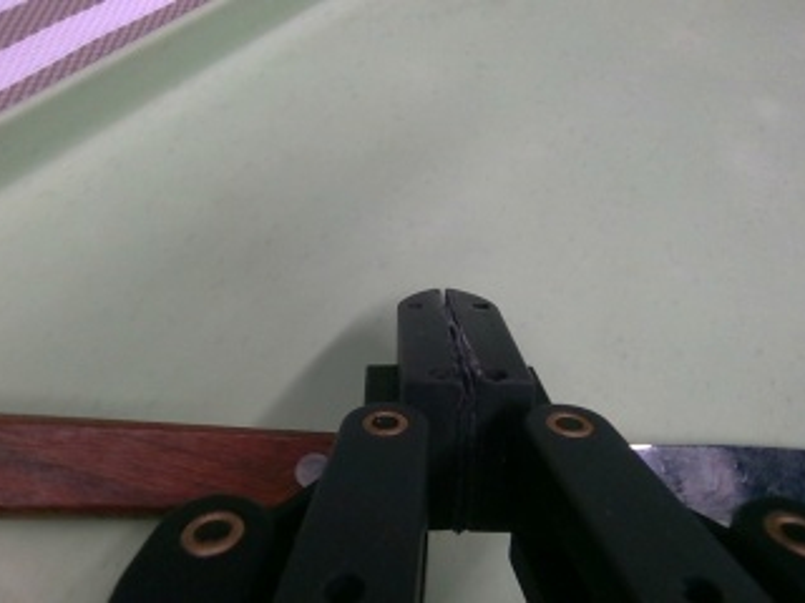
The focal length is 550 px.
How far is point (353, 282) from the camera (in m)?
0.122
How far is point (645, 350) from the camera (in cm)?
12.5
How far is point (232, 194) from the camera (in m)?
0.127
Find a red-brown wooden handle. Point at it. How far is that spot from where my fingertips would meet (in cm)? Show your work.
Where the fingertips would meet: pixel (441, 338), depth ≈ 11.4 cm
Red-brown wooden handle: pixel (3, 463), depth ≈ 9.3 cm
Ahead = object depth − fingertip depth = 9.3 − 11.4 = -2.1 cm
Right of the fingertips ≈ -7.7 cm
Down from the fingertips ≈ 2.0 cm
Straight-line distance = √(ahead² + right² + down²) = √((-2.1)² + (-7.7)² + 2.0²) = 8.2 cm
